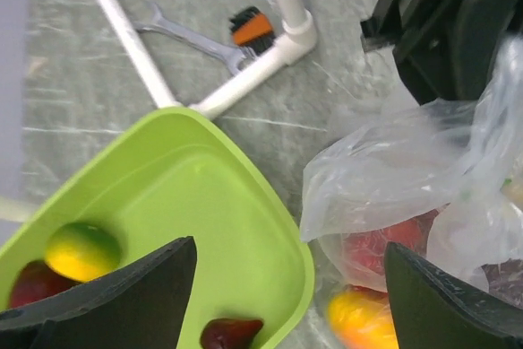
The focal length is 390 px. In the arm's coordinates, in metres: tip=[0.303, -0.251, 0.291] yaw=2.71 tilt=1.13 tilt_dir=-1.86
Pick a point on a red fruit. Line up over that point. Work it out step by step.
Red fruit: pixel (228, 334)
Going straight down, the gripper lands at: (359, 274)
Gap right in the image ≈ -0.137 m
Gap up in the image ≈ -0.058 m
Image right, in the arm's axes = (cos(yaw), sin(yaw)) = (cos(2.71), sin(2.71)) = (-0.908, 0.418)
Image up, in the arm's axes = (-sin(yaw), cos(yaw)) = (-0.418, -0.908)
Move = gap right × image right + gap up × image up = -0.137 × (-0.908, 0.418) + (-0.058) × (-0.418, -0.908) = (0.149, -0.005) m
New position = tip + move = (0.303, -0.251) + (0.149, -0.005) = (0.452, -0.256) m
Distance to move = √(0.149² + (-0.005)²) = 0.149 m
Lined up before the move (within 0.02 m)? 0.149 ≥ 0.02, so no
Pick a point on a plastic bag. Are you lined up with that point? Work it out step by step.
Plastic bag: pixel (405, 186)
Going straight down, the gripper lands at: (359, 274)
Gap right in the image ≈ 0.044 m
Gap up in the image ≈ 0.034 m
Image right, in the arm's axes = (cos(yaw), sin(yaw)) = (cos(2.71), sin(2.71)) = (-0.908, 0.418)
Image up, in the arm's axes = (-sin(yaw), cos(yaw)) = (-0.418, -0.908)
Move = gap right × image right + gap up × image up = 0.044 × (-0.908, 0.418) + 0.034 × (-0.418, -0.908) = (-0.054, -0.012) m
New position = tip + move = (0.303, -0.251) + (-0.054, -0.012) = (0.249, -0.263) m
Distance to move = √((-0.054)² + (-0.012)²) = 0.055 m
Lined up (within 0.02 m)? 0.055 ≥ 0.02, so no
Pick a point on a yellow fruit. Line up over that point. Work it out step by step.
Yellow fruit: pixel (83, 251)
Going straight down, the gripper lands at: (359, 274)
Gap right in the image ≈ -0.303 m
Gap up in the image ≈ 0.024 m
Image right, in the arm's axes = (cos(yaw), sin(yaw)) = (cos(2.71), sin(2.71)) = (-0.908, 0.418)
Image up, in the arm's axes = (-sin(yaw), cos(yaw)) = (-0.418, -0.908)
Move = gap right × image right + gap up × image up = -0.303 × (-0.908, 0.418) + 0.024 × (-0.418, -0.908) = (0.265, -0.148) m
New position = tip + move = (0.303, -0.251) + (0.265, -0.148) = (0.568, -0.399) m
Distance to move = √(0.265² + (-0.148)²) = 0.304 m
Lined up before the move (within 0.02 m)? 0.304 ≥ 0.02, so no
